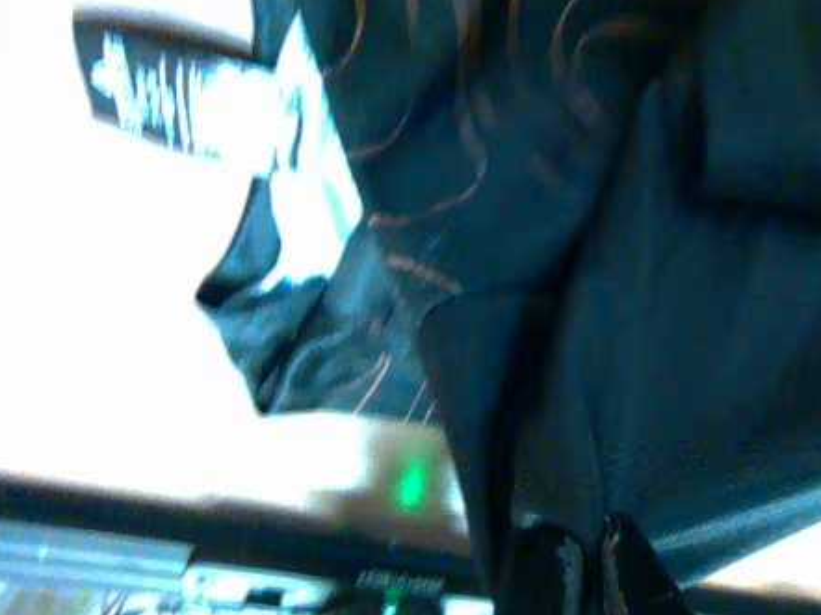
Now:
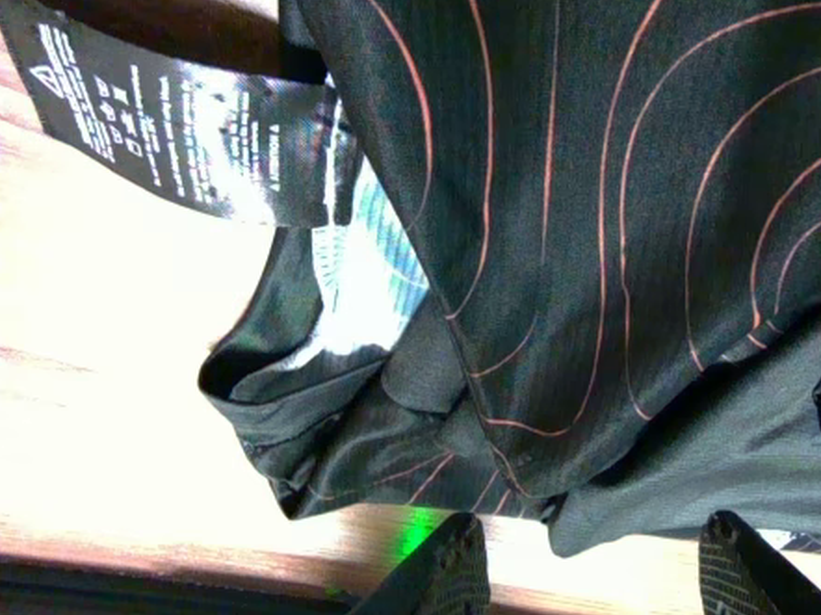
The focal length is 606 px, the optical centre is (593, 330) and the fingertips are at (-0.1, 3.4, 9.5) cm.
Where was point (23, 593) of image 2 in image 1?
[89, 514]
